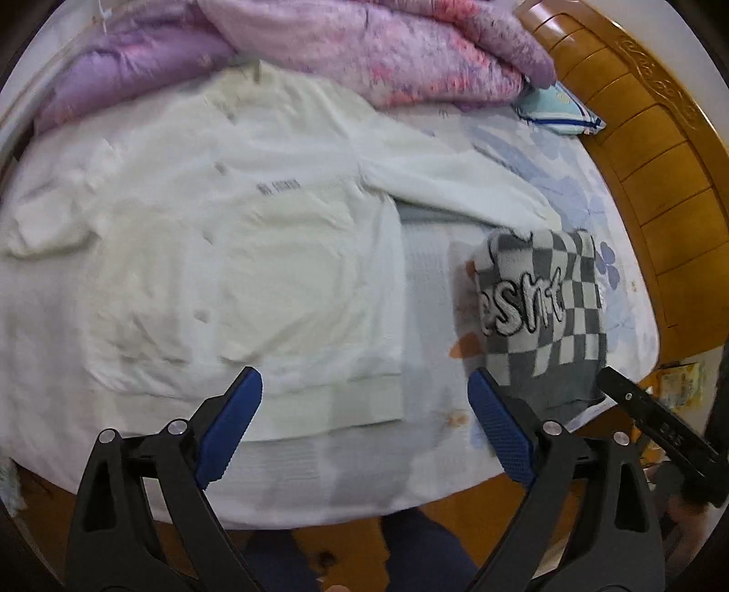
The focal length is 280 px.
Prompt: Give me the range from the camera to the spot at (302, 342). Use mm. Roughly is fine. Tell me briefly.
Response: Roughly 334 mm from the viewpoint.

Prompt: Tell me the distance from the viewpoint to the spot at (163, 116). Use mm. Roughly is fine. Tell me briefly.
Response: Close to 358 mm.

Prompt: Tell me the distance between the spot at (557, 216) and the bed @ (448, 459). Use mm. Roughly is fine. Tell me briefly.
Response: About 569 mm, straight-line.

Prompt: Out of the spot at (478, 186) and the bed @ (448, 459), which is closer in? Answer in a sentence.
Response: It's the bed @ (448, 459).

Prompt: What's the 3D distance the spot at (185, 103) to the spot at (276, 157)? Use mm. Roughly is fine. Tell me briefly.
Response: ~265 mm

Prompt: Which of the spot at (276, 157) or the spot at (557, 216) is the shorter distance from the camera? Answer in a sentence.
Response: That would be the spot at (276, 157).

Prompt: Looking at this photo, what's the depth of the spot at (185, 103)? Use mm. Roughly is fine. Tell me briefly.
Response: Around 370 mm.

